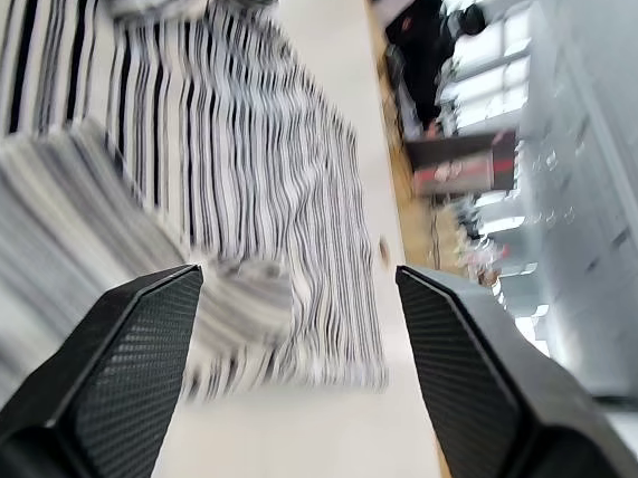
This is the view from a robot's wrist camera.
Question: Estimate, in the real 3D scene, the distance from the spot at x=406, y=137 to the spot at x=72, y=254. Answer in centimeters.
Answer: Estimated: 87.1 cm.

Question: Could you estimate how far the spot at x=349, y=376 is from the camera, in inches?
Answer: It's 11.3 in away.

